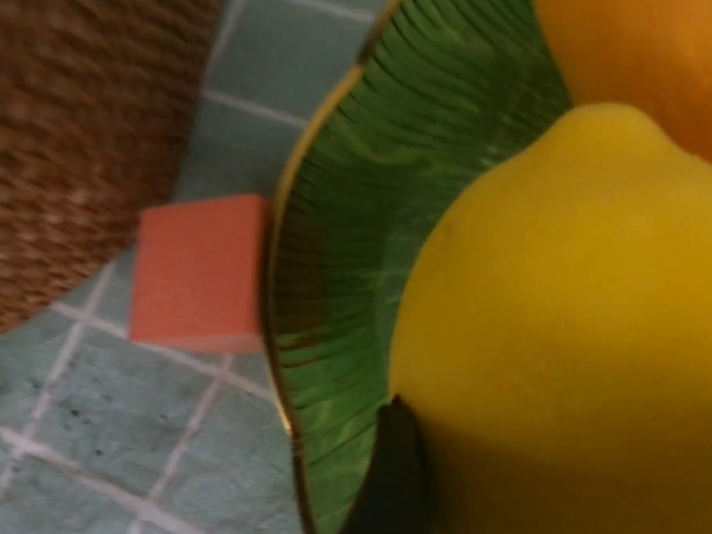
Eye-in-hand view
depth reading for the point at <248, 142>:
22.0 cm
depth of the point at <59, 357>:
21.0 cm
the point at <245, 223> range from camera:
17.3 cm
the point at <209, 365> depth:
20.2 cm
